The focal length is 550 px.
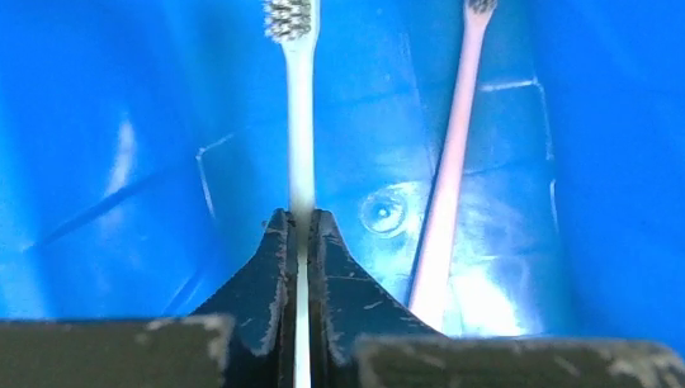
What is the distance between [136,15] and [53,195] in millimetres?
82

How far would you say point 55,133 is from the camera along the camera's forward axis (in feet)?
0.366

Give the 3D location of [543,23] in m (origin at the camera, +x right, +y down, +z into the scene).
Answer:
(0.066, -0.057, 0.182)

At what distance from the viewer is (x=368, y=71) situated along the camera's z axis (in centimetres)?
19.8

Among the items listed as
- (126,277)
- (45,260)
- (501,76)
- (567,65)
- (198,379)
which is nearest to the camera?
(198,379)

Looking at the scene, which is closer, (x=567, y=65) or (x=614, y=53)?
(x=614, y=53)

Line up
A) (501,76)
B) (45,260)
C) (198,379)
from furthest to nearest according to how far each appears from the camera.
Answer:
(501,76) > (45,260) > (198,379)

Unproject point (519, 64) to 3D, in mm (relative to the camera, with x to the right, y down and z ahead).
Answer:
(63, -46, 196)

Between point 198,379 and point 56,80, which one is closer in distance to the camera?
point 198,379

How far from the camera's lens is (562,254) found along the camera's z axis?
0.694 ft

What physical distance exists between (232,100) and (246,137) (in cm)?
1.5

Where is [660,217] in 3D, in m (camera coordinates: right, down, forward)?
(0.077, 0.005, 0.139)

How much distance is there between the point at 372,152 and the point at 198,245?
0.071 metres

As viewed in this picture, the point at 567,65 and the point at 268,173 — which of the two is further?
the point at 268,173

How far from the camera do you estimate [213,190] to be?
0.684 ft

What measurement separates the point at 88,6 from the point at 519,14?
141 mm

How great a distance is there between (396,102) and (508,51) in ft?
0.141

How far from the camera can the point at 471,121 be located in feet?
0.659

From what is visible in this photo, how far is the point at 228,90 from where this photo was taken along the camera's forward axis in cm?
20.0

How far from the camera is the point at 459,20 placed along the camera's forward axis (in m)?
0.193

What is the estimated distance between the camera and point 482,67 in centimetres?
19.7

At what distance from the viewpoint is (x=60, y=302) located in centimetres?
10.6

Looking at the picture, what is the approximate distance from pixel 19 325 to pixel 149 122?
5.51 inches
